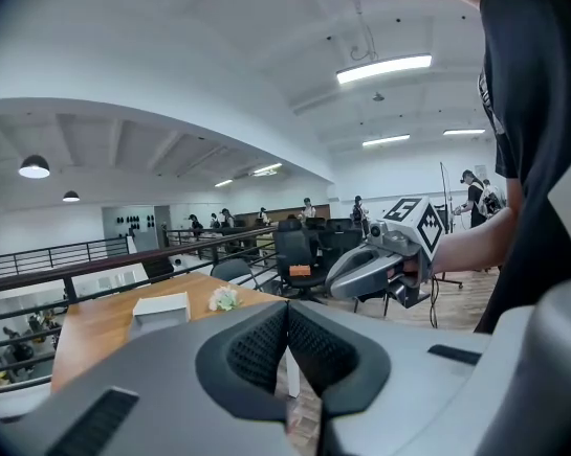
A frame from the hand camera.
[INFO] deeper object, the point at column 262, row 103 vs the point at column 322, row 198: The point at column 322, row 198.
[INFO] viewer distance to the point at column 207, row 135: 1.65m.
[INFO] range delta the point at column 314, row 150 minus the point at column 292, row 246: 2.03m.
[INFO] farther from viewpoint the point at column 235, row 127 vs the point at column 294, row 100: The point at column 294, row 100.
